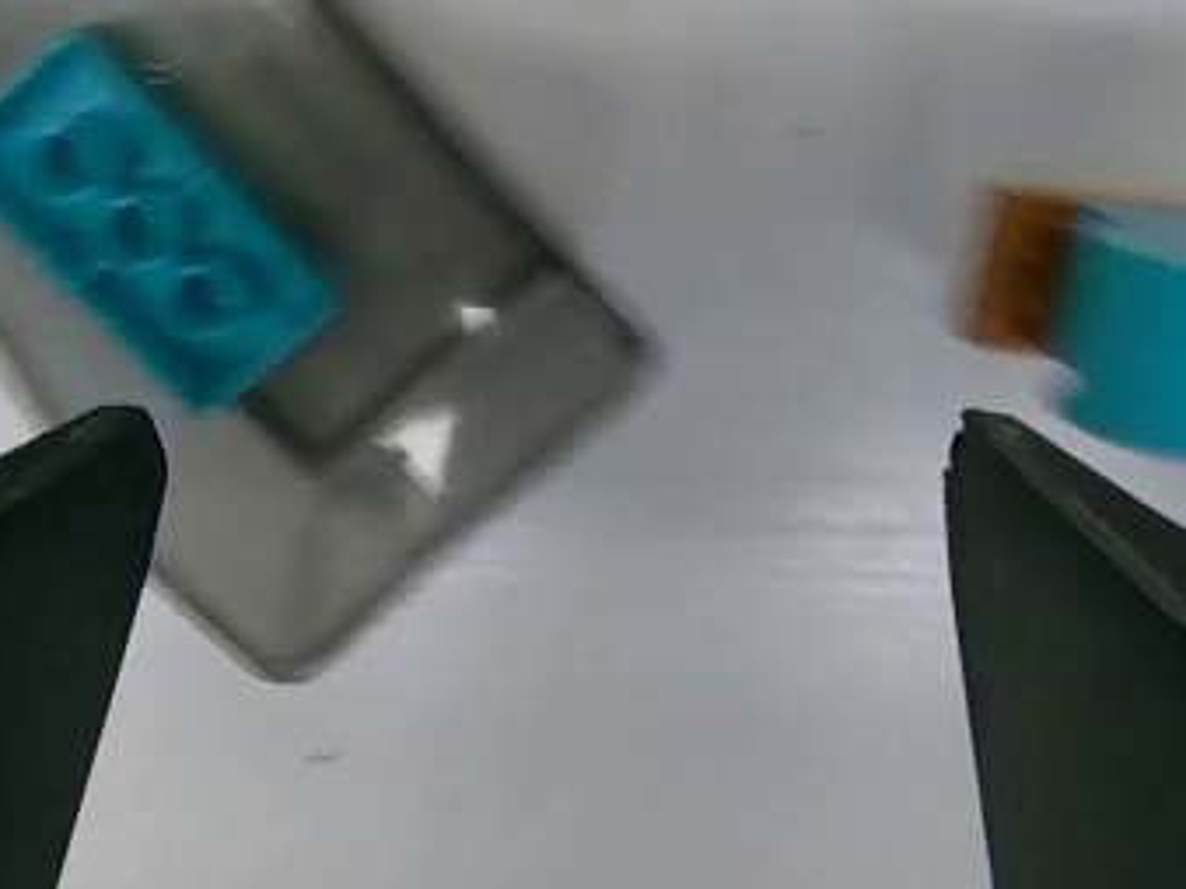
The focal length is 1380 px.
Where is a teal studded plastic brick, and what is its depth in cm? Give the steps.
Pixel: (71, 155)
Endpoints: (7, 86), (279, 358)
Size in the image = sqrt((279 - 7)**2 + (358 - 86)**2) = 385 px
True size ~ 6.3 cm
Depth = focal length * true size / size in the image = 1380 * 6.3 / 385 = 22.6 cm
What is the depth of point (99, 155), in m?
0.228
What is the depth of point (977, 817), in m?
0.309
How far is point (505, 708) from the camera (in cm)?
28.9
